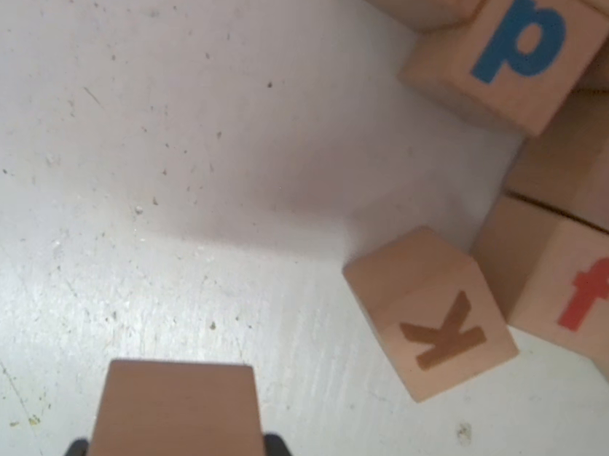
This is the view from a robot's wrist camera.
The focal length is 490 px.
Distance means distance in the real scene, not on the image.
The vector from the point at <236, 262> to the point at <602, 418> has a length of 5 in.
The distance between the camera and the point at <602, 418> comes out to 8 in.
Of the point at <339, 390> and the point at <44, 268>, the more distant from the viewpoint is the point at <339, 390>.
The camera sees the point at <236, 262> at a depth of 6 in.
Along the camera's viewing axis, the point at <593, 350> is 6 in out.
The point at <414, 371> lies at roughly 6 in from the camera.
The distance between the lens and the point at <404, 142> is 6 in.
